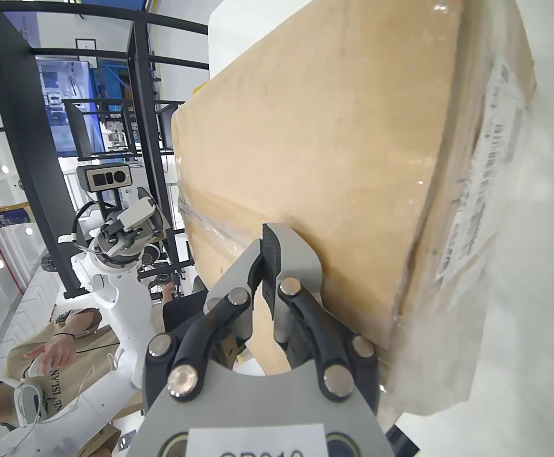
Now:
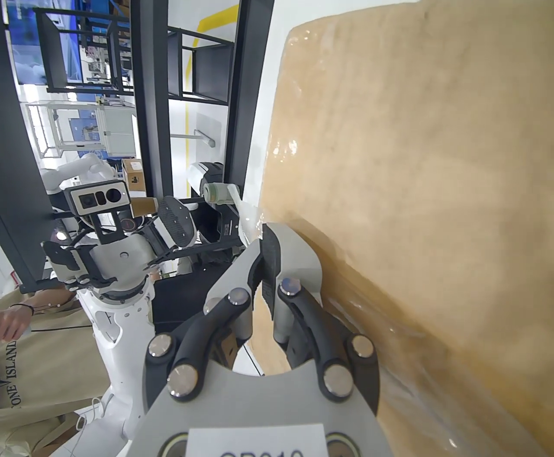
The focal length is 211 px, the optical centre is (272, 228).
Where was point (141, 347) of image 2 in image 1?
[147, 312]
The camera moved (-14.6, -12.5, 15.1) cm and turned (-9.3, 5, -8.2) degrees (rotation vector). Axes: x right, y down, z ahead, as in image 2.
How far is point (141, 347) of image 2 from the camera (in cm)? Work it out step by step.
Match in image 1: (147, 312)
Lens distortion: small
Corrected for the turn = (147, 312) rotated by (9.3, -5, 8.2) degrees = (118, 258)
Disparity in y = 258 − 347 = -89 px
Pixels from centre = 258 − 228 = 30 px
Depth = (focal length × move down − pixels from centre × move ahead) ÷ disparity = (211 × (-12.5) − 30 × 15.1) ÷ (-89) = (-2637.5 − 453) ÷ (-89) = -3090.5 ÷ (-89) = 34.7 cm
